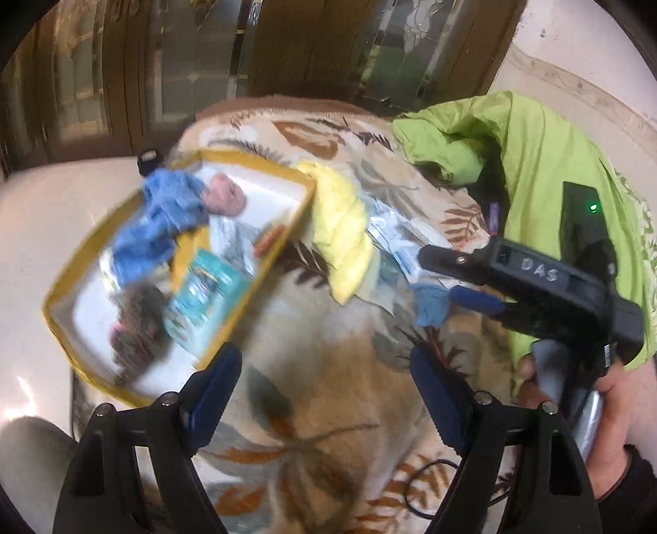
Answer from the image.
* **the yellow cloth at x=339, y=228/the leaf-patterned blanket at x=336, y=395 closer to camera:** The leaf-patterned blanket
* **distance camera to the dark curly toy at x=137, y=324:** 150 mm
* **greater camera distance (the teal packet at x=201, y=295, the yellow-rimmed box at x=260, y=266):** The yellow-rimmed box
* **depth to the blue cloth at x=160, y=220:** 192 mm
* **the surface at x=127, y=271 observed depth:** 181 mm
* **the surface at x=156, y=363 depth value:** 170 mm
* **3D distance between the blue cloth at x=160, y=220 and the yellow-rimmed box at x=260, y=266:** 104 mm
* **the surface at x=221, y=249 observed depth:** 212 mm
